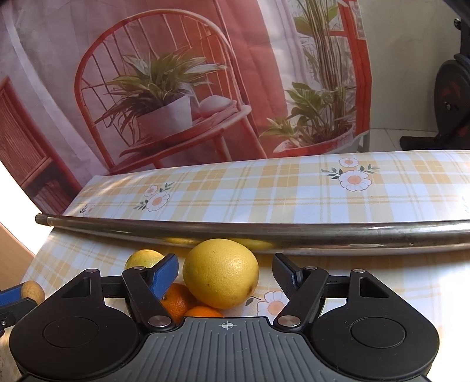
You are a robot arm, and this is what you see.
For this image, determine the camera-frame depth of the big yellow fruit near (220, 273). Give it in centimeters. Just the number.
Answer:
14.5
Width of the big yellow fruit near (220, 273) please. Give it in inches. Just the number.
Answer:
2.2
